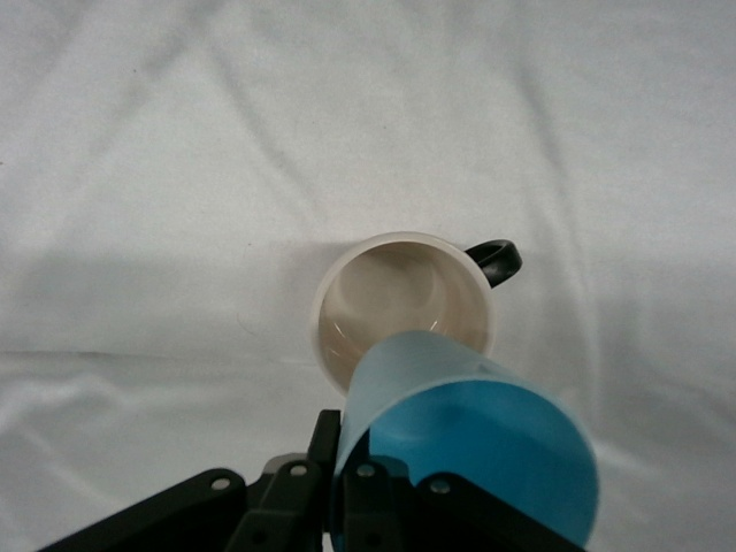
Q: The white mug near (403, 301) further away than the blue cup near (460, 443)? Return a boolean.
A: True
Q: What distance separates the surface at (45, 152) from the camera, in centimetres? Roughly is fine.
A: 28 cm
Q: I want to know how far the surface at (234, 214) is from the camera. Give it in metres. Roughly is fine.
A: 0.30 m
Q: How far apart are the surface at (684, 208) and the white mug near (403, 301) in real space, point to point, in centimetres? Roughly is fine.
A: 22 cm
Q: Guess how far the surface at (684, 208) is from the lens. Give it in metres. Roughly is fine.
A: 0.32 m
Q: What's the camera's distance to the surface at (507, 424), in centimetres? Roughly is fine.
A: 18 cm
